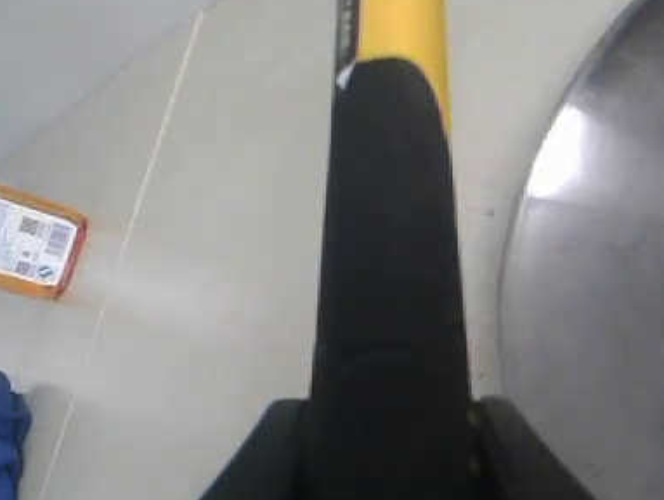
Of the hammer handle at pixel [387, 186] and pixel [104, 497], which one is farther from the camera? Format: JSON

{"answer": "pixel [104, 497]"}

does pixel [548, 54] sit further than 5 inches away from the lens
Format: JSON

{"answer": true}

When you look at this picture and think about how far things are from the camera, which would you say is nearer, pixel [73, 144] or pixel [403, 186]? Format: JSON

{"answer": "pixel [403, 186]"}

How far is pixel [347, 108] from where the picture was taken (inches)? Format: JSON

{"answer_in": 4.6}

Need depth of pixel [396, 391] from the camera. In inches, please. Format: JSON

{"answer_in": 3.7}

How much distance separates the camera from pixel [137, 18] (inches)? Format: JSON

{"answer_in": 32.5}

Measure the straight-line distance from the hammer handle at pixel [387, 186] to pixel [396, 391]. In inches, please. Format: JSON

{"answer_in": 1.1}

Pixel [347, 108] to pixel [548, 54], how far (inches)? Format: JSON

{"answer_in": 8.8}

